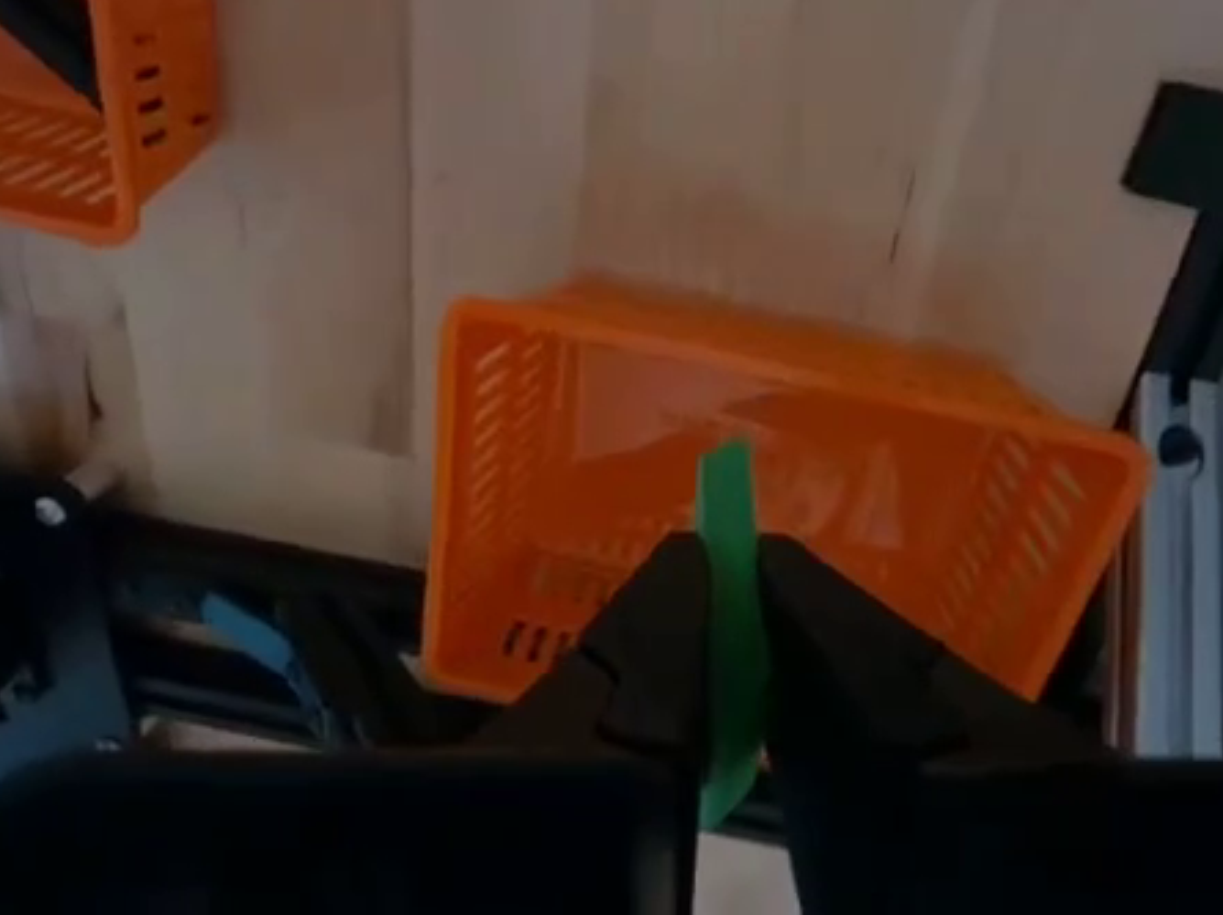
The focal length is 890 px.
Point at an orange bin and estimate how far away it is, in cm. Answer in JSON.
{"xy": [960, 493], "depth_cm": 25.2}
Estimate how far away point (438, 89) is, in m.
0.228
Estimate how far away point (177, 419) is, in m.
0.287
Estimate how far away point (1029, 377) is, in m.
0.241
